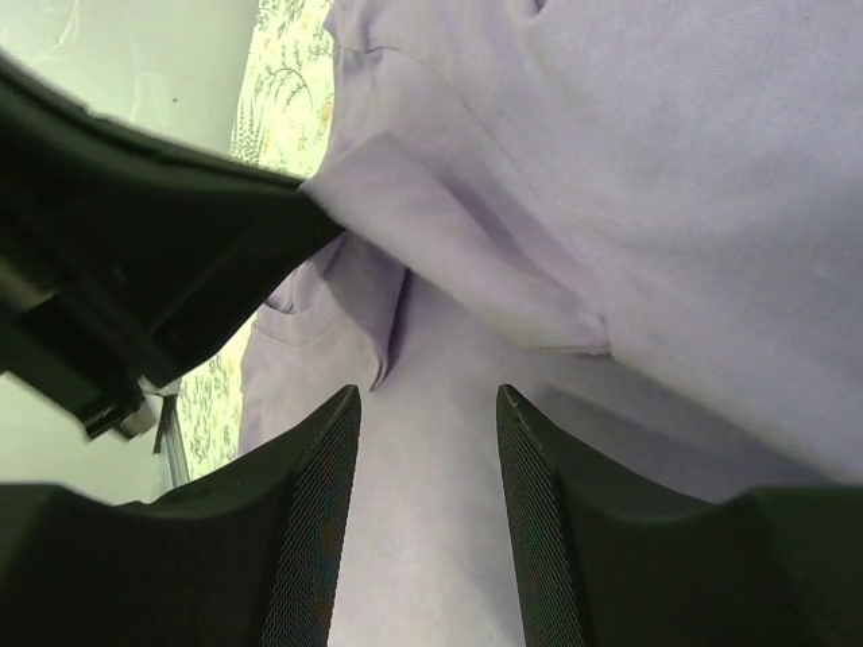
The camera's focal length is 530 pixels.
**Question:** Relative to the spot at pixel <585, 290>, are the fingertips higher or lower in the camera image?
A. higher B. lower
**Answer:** B

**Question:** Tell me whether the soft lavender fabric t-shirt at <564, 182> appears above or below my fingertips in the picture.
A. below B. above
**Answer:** B

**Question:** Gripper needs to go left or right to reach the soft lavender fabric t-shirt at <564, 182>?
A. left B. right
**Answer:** B

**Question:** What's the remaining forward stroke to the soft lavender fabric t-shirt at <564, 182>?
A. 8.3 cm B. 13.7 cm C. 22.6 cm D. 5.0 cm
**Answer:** D

